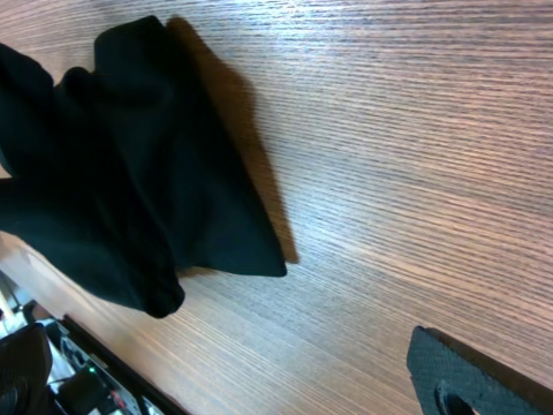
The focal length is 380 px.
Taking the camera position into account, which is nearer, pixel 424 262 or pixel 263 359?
pixel 424 262

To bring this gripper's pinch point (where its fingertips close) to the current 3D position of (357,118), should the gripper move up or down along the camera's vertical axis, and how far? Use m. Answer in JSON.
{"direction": "up", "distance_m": 0.073}

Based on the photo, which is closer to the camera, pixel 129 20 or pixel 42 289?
pixel 129 20

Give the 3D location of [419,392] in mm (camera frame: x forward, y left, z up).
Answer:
(95, -35, -45)

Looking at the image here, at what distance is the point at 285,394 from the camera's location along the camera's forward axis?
0.307m

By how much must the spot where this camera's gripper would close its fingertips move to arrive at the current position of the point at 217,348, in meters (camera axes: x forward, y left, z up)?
(0.246, 0.045, -0.096)

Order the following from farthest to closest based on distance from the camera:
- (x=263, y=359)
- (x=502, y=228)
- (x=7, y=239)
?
(x=7, y=239) > (x=263, y=359) > (x=502, y=228)

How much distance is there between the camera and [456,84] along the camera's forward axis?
0.453 feet

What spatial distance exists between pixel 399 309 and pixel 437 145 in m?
0.090

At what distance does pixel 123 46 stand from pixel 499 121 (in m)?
0.170

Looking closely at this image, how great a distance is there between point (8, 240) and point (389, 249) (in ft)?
2.382

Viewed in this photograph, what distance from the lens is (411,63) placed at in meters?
0.143

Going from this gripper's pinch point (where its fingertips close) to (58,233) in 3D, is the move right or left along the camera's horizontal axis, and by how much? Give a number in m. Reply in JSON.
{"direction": "left", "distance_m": 0.106}

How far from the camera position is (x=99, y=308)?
0.500 metres

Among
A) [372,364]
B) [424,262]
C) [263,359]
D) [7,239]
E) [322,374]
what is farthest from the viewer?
[7,239]

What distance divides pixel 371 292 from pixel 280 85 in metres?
0.117

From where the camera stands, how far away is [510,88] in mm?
130

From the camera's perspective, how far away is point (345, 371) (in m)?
0.248

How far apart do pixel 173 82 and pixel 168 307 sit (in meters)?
0.144

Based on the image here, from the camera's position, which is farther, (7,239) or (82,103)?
(7,239)

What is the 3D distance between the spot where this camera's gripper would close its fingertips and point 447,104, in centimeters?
11.3

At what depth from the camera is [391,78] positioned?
5.87 inches

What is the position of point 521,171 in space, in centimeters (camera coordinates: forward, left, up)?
(14.0, -8.5, 1.3)

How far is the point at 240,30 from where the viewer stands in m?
0.175

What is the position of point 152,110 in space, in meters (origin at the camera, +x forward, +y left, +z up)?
(0.189, 0.065, 0.051)

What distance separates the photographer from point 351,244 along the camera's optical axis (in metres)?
0.197

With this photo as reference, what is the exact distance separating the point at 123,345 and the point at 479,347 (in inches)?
18.60
